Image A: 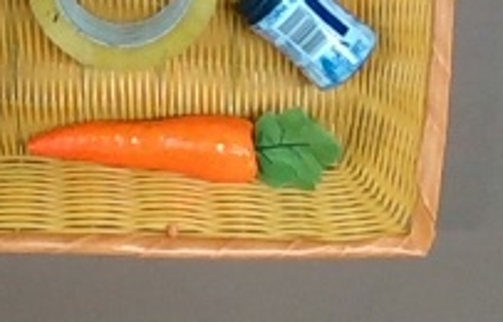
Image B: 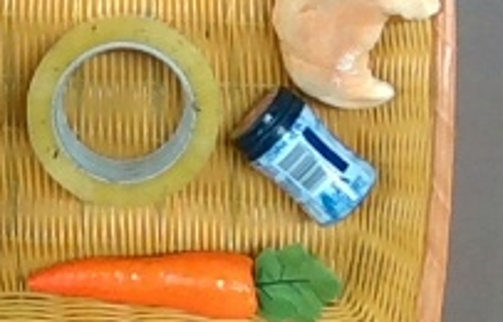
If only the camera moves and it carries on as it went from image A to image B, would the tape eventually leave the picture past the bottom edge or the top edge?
the bottom edge

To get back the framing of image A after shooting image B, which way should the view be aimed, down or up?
down

